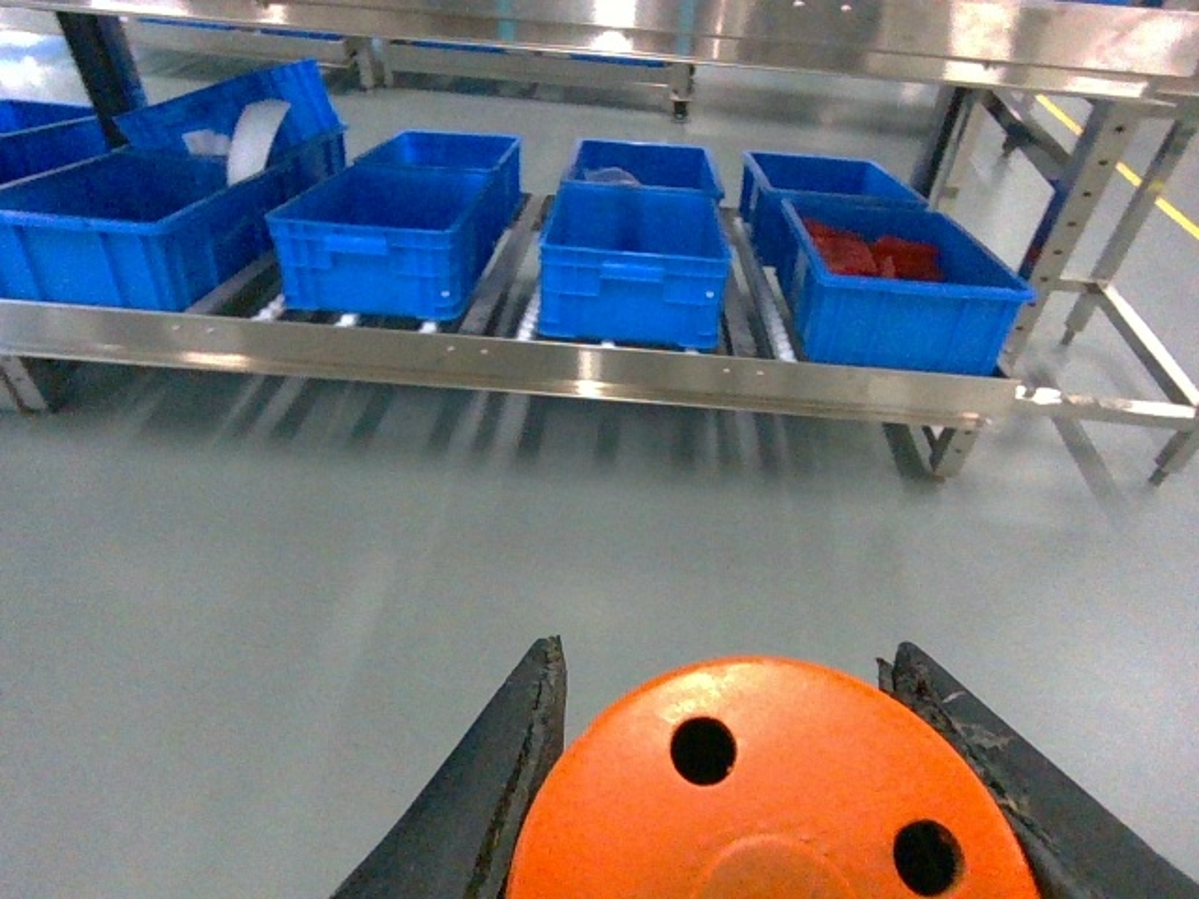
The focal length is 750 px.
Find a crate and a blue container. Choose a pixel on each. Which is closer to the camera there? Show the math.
Crate: pixel (606, 266), depth ≈ 126.5 cm
Blue container: pixel (847, 178), depth ≈ 207.7 cm
Depths: 126.5 < 207.7
Closer: crate
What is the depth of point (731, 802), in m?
0.065
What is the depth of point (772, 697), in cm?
7.1
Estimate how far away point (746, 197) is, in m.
2.018
